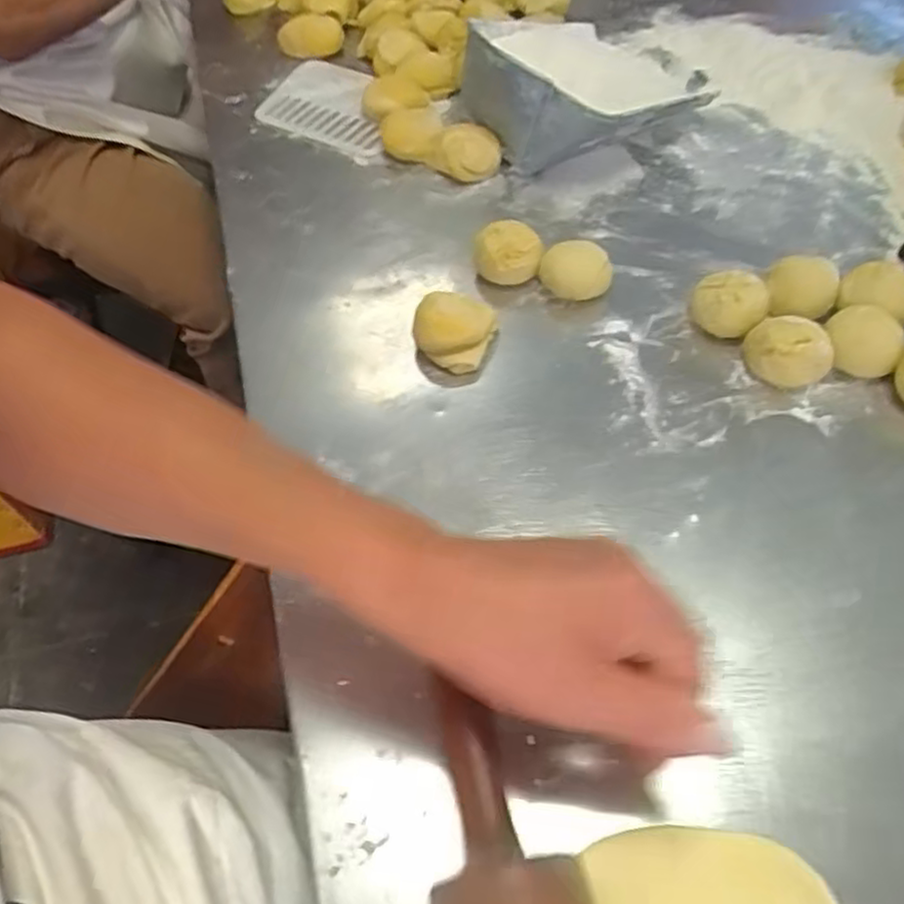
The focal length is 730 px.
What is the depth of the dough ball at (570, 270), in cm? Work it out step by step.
Endpoints: (537, 270), (612, 270)
True size: about 5.1 cm
Apparent size = 612 - 537 = 75 px
Depth = focal length * true size / apparent size = 730 * 5.1 / 75 = 49.6 cm
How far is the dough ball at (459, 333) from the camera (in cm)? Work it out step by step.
Endpoints: (411, 331), (496, 331)
True size: about 5.5 cm
Apparent size = 496 - 411 = 85 px
Depth = focal length * true size / apparent size = 730 * 5.5 / 85 = 47.2 cm
